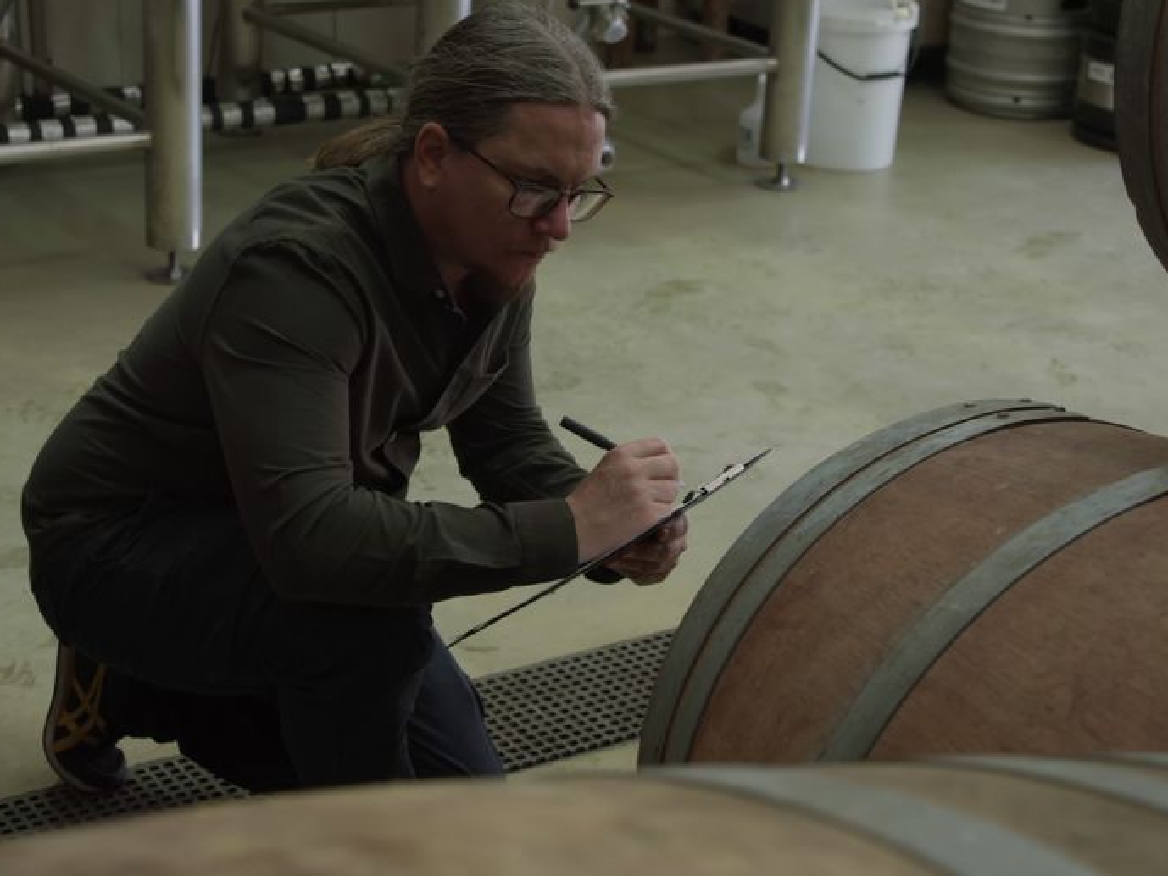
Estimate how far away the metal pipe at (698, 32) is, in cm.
500.0
